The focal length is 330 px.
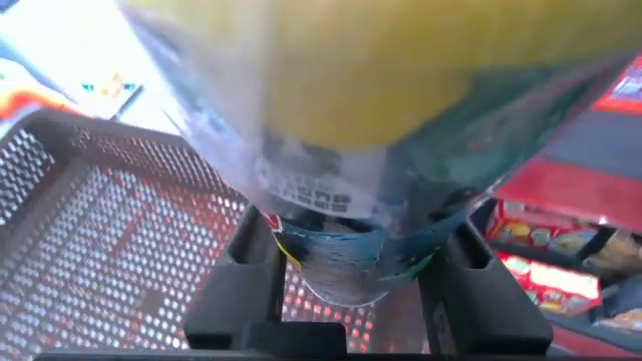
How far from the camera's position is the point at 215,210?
0.376m

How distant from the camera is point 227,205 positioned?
1.235 feet

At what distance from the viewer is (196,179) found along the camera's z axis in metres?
0.381

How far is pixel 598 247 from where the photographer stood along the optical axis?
1.520 ft

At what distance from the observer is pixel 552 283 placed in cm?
42.4

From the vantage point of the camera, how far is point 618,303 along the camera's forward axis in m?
0.418
